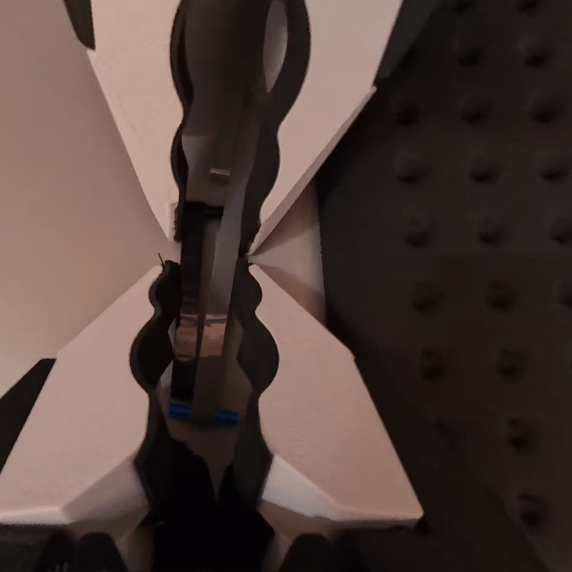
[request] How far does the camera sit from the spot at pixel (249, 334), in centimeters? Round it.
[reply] 11 cm
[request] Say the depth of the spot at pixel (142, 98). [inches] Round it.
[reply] 4 in
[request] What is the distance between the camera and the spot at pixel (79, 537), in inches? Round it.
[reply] 2 in
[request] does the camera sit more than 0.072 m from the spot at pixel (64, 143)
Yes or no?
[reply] yes
